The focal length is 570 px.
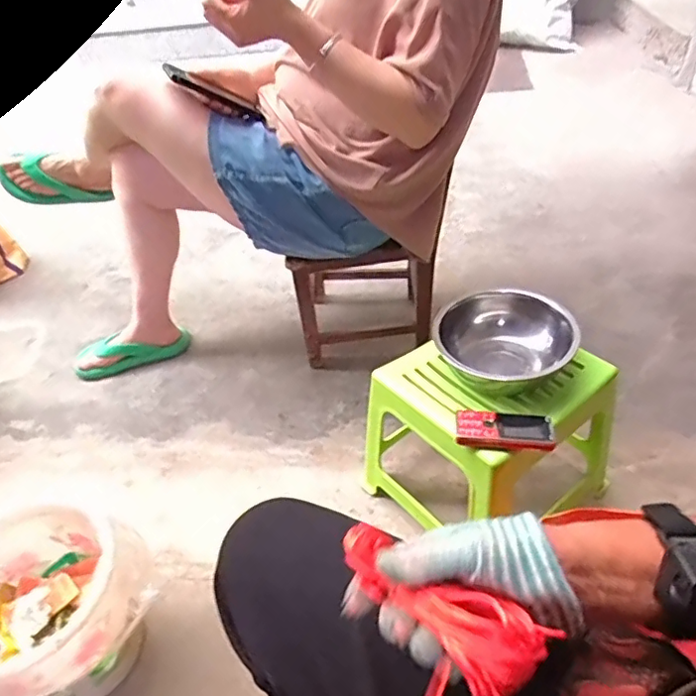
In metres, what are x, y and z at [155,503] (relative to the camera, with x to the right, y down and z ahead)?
(-0.360, 0.290, 1.072)

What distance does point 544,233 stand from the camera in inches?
58.38

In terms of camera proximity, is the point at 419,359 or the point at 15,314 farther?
the point at 15,314

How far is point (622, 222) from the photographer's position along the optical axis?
4.738 ft

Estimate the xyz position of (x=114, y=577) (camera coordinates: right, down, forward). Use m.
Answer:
(-0.302, 0.297, 0.743)

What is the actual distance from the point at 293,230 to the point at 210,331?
48.5cm

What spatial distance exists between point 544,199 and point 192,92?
3.254 feet

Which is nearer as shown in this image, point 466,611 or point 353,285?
point 466,611

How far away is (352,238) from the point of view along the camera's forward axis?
1040 millimetres

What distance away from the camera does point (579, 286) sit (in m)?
1.378

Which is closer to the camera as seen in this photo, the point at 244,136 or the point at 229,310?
the point at 244,136

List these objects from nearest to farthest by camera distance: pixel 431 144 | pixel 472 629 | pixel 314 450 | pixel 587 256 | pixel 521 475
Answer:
pixel 472 629, pixel 431 144, pixel 521 475, pixel 314 450, pixel 587 256

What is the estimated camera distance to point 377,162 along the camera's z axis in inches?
36.13

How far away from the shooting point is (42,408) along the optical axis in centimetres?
129.9

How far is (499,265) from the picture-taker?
1513 millimetres

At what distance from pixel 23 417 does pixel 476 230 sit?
121.6 cm

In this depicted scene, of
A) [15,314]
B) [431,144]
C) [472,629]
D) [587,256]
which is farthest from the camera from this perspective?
[15,314]

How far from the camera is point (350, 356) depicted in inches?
51.76

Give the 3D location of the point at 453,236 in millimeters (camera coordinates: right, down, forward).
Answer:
(291, -307, 1579)

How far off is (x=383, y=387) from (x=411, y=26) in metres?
0.502

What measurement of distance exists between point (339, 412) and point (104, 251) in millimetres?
952

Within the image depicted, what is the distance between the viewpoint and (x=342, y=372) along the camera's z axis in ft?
4.217

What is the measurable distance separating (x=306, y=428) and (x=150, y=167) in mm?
596
